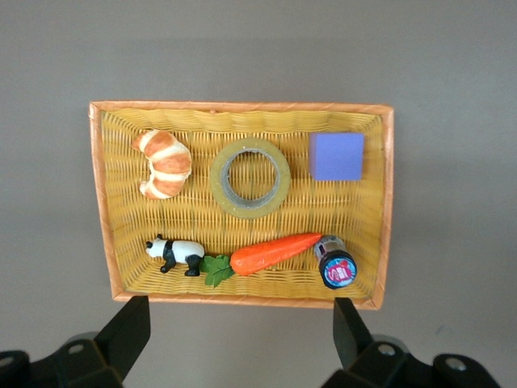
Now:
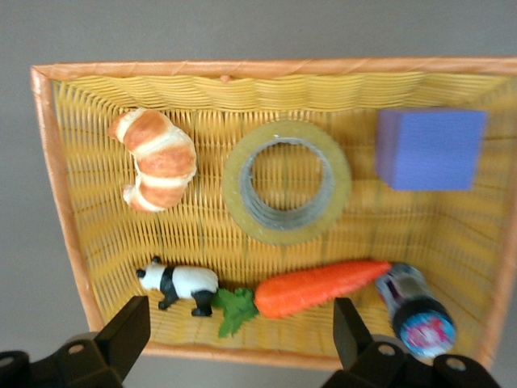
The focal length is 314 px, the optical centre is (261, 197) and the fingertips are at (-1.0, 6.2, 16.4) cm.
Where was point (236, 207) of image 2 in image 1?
[218, 193]
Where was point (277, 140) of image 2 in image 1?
[245, 149]
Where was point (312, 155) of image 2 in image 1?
[267, 160]
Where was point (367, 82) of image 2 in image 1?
[298, 116]
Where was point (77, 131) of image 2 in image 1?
[113, 143]
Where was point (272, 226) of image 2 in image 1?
[242, 206]
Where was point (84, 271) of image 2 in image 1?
[110, 240]
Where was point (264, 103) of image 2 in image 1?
[237, 128]
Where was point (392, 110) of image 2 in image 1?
[314, 133]
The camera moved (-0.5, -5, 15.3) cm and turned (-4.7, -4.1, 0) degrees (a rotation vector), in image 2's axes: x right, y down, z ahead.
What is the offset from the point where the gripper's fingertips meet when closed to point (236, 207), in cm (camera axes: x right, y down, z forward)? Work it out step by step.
In image 1: (218, 193)
Lens distortion: small
Corrected for the turn = (218, 193) rotated by (4.7, 4.1, 0) degrees = (241, 167)
Shift in y = 167 - 207 = -40 px
Pixels from centre = 167 - 197 = -30 px
Depth = (focal length × move down - pixels from centre × move ahead) / shift = (314 × (-5) - (-30) × 15.3) / (-40) = (-1570 - (-459)) / (-40) = -1111 / (-40) = 27.8 cm
Right of the camera = (x - centre x) × depth / focal length = (236 - 261) × 27.8 / 314 = -2.2 cm
Down from the camera = (y - centre y) × depth / focal length = (207 - 197) × 27.8 / 314 = 0.9 cm
Offset = (right, down, depth) - fingertips = (-2.2, 0.9, 27.8) - (-1.0, 6.2, 16.4) = (-1.2, -5.3, 11.4) cm
Is that point where the fingertips would close? no
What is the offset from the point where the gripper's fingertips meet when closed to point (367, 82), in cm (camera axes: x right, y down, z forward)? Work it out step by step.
In image 1: (298, 116)
Lens distortion: small
Corrected for the turn = (298, 116) rotated by (4.7, 4.1, 0) degrees = (322, 87)
Shift in x = 322 - 367 = -45 px
Pixels from centre = 322 - 261 = 61 px
Depth = (focal length × move right - pixels from centre × move ahead) / shift = (314 × (-0.5) - 61 × 15.3) / (-45) = (-157 - 933.3) / (-45) = -1090.3 / (-45) = 24.2 cm
Right of the camera = (x - centre x) × depth / focal length = (367 - 261) × 24.2 / 314 = 8.2 cm
Down from the camera = (y - centre y) × depth / focal length = (82 - 197) × 24.2 / 314 = -8.9 cm
Offset = (right, down, depth) - fingertips = (8.2, -8.9, 24.2) - (-1.0, 6.2, 16.4) = (9.2, -15.1, 7.8) cm
Is that point where the fingertips would close? no
